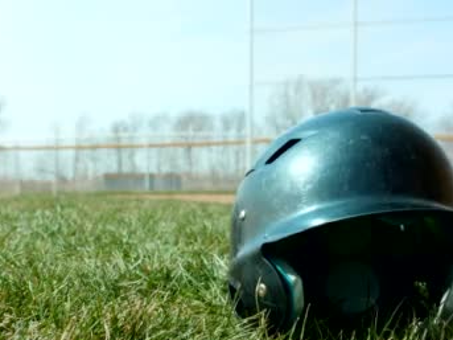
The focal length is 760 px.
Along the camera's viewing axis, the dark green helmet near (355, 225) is 27 inches out.
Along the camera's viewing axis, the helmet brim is 24 inches out.
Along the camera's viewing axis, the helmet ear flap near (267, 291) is 26 inches out.
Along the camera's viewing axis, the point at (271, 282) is 26 inches out.
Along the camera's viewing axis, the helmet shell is 26 inches out.
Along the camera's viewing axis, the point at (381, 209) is 24 inches out.
